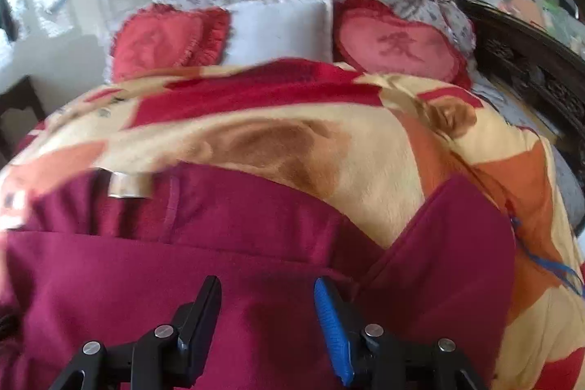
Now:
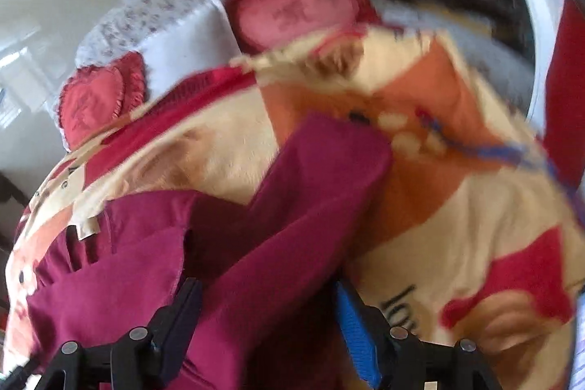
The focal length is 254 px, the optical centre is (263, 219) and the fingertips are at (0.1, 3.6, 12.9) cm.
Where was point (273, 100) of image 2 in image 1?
[415, 135]
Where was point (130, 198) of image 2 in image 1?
[222, 173]
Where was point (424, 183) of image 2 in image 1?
[520, 279]
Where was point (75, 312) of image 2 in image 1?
[71, 283]
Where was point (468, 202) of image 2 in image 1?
[546, 310]
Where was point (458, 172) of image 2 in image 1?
[540, 278]
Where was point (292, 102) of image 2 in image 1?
[435, 148]
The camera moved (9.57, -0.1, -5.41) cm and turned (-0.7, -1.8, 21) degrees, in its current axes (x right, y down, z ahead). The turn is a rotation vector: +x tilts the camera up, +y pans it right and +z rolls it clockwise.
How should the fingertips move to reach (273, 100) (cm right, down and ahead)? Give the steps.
In image 1: (415, 135)
Lens distortion: too large to triangulate
Estimated depth ~ 23.8 cm
Right of the camera ~ 0.9 cm
Down from the camera ~ -12.1 cm
Offset = (right, down, depth) - fingertips = (0.9, -12.1, 23.8) - (0.1, 3.6, 12.9) = (0.8, -15.7, 10.9) cm
Between the fingers? no
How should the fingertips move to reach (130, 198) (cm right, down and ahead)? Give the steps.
In image 1: (222, 173)
Lens distortion: too large to triangulate
Estimated depth ~ 21.2 cm
Right of the camera ~ -12.4 cm
Down from the camera ~ -2.0 cm
Offset = (right, down, depth) - fingertips = (-12.4, -2.0, 21.2) - (0.1, 3.6, 12.9) = (-12.5, -5.6, 8.3) cm
Between the fingers? no
